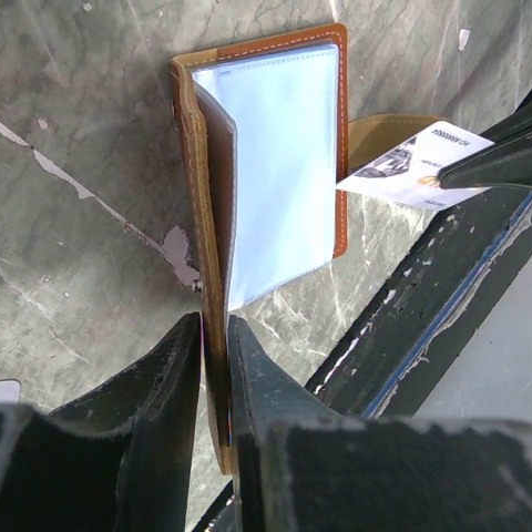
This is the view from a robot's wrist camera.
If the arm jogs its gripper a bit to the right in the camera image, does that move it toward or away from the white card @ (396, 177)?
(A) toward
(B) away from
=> (A)
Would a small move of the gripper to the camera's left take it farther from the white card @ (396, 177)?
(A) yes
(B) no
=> (A)
